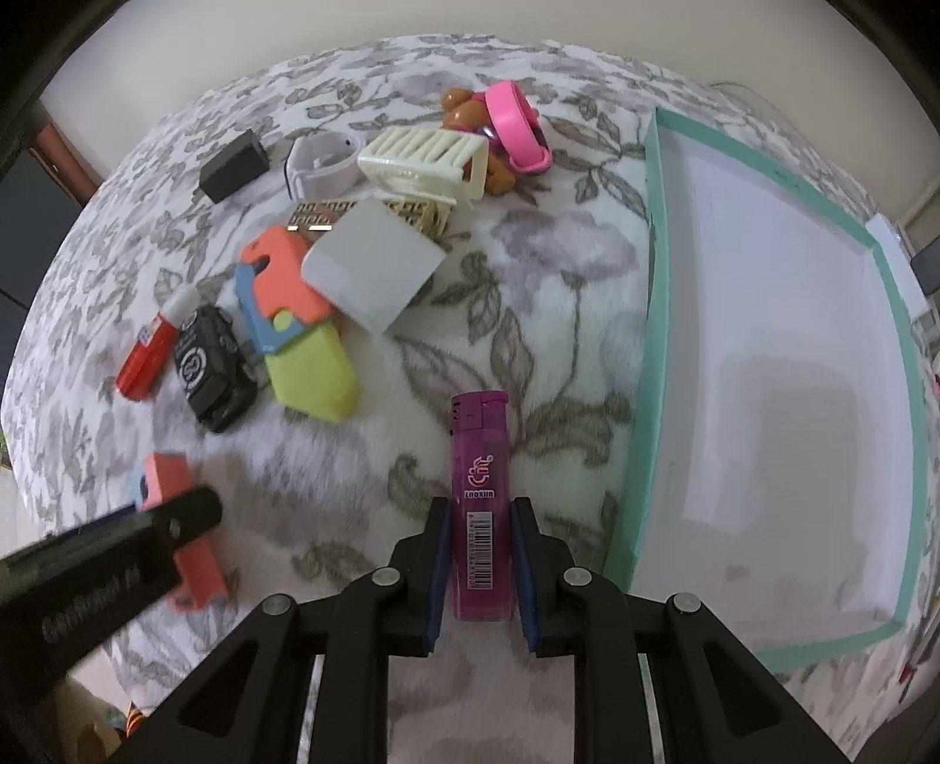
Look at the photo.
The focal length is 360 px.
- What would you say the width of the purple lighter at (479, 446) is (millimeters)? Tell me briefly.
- To grasp the purple lighter at (479, 446), the gripper must open about 18 mm.
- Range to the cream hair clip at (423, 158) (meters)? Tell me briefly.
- From the lens, the cream hair clip at (423, 158) is about 0.118 m away.
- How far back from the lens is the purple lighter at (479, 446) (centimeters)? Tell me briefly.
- From the viewpoint of this photo, the purple lighter at (479, 446) is 11.7 cm away.
